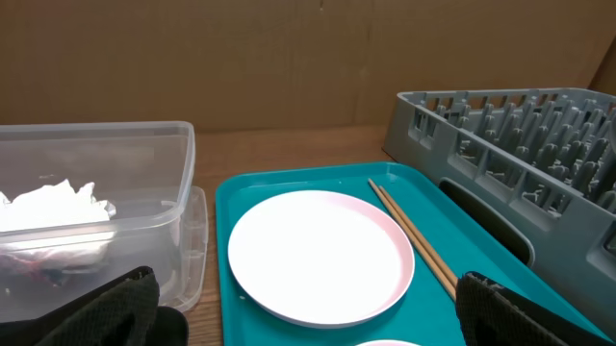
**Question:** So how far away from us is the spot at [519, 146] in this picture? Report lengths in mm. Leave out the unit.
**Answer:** 517

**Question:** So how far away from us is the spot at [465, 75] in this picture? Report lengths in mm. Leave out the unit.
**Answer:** 685

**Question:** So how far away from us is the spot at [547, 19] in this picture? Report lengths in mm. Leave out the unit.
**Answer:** 671

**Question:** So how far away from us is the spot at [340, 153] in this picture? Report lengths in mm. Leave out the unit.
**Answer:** 555

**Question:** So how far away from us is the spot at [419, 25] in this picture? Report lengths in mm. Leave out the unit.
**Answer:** 600

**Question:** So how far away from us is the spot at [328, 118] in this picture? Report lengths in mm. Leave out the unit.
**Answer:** 645

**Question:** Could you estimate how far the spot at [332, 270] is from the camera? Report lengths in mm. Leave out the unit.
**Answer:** 313

